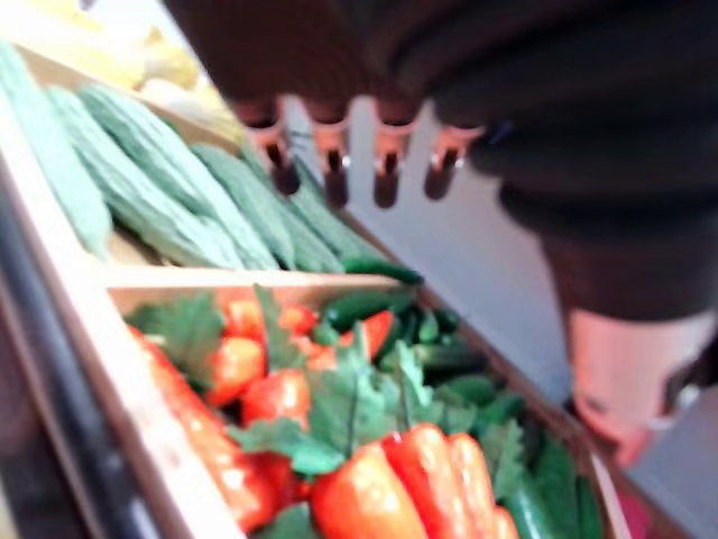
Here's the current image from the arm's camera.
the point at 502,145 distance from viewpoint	61 mm
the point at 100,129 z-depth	305 mm
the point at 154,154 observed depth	328 mm
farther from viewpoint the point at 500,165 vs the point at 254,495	the point at 254,495
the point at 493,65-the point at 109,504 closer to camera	the point at 493,65
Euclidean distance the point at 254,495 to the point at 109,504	55 mm
